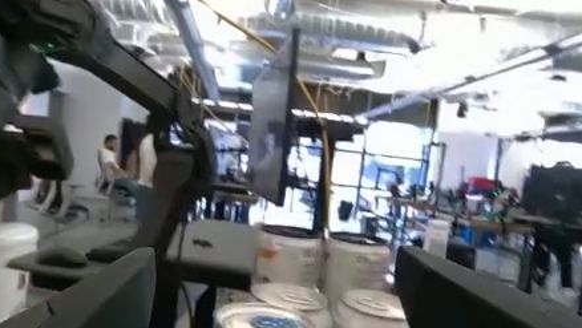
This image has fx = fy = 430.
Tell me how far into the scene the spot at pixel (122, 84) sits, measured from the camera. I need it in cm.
47.7 cm.

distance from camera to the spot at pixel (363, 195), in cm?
503.4 cm.

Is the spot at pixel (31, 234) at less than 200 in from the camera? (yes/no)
Yes.

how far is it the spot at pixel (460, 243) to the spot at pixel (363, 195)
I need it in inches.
47.9 in.

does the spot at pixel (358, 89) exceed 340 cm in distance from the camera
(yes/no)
Yes.

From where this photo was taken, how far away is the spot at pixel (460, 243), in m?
4.149 m.

